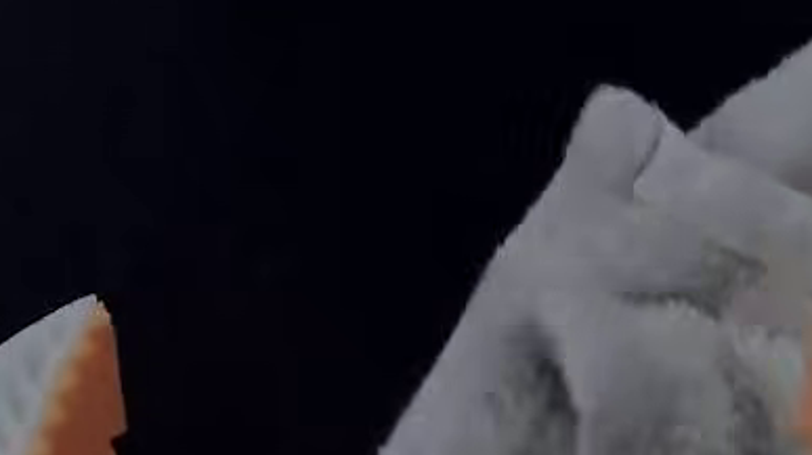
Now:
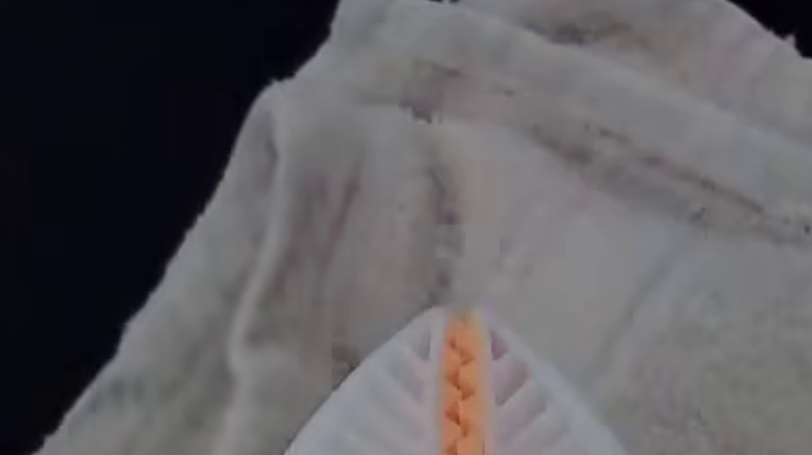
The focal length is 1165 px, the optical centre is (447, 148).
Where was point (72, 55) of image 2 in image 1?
[148, 37]
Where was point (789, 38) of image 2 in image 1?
out of view
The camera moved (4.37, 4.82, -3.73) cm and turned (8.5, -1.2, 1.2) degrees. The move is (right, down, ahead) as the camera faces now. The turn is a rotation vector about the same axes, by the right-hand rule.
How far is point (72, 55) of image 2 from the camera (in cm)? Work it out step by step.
Match in image 1: (148, 37)
Lens distortion: too large to triangulate
Depth by eye ≈ 36.2 cm
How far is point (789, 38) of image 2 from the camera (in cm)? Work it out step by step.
Match in image 1: out of view, so can't triangulate
Depth by eye ≈ 20.3 cm
